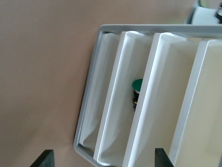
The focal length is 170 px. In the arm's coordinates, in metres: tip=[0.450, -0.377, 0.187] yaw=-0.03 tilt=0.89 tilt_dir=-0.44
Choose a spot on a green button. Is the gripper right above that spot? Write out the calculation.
Green button: pixel (137, 84)
Where the gripper would land: (21, 96)
Error right in the image ≈ 0.195 m
Error up in the image ≈ -0.015 m, ignoring height (the point only appears above the landing spot because of the viewpoint)
Image right, in the arm's axes = (cos(yaw), sin(yaw)) = (cos(-0.03), sin(-0.03)) = (1.000, -0.030)
Image up, in the arm's axes = (-sin(yaw), cos(yaw)) = (0.030, 1.000)
Move = error right × image right + error up × image up = 0.195 × (1.000, -0.030) + (-0.015) × (0.030, 1.000) = (0.195, -0.021) m
New position = tip + move = (0.450, -0.377) + (0.195, -0.021) = (0.645, -0.398) m
Length of the move = √(0.195² + (-0.021)²) = 0.196 m
Lined up (within 0.02 m)? 0.196 ≥ 0.02, so no
